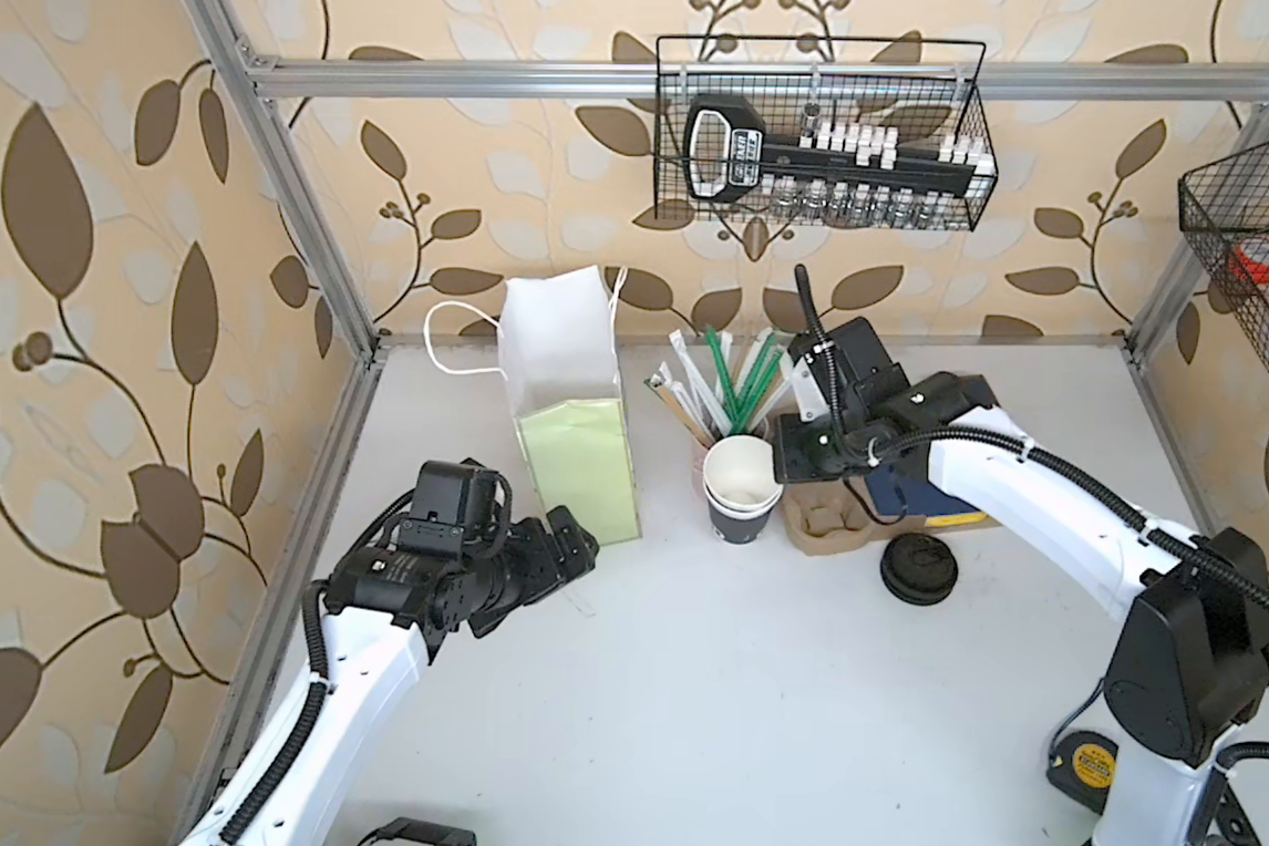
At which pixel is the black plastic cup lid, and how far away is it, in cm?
(917, 568), 96.3 cm
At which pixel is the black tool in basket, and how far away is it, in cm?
(729, 157), 86.1 cm
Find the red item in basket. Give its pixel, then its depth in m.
(1251, 257), 0.878 m
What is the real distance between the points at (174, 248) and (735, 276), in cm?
68.1
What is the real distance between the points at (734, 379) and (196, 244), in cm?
61.0
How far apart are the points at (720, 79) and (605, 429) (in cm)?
41.9
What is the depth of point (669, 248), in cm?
113.1
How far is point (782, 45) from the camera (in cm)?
91.8
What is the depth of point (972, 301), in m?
1.21
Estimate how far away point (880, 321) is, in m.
1.23
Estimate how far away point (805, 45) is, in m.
0.92
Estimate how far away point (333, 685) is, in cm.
49.2
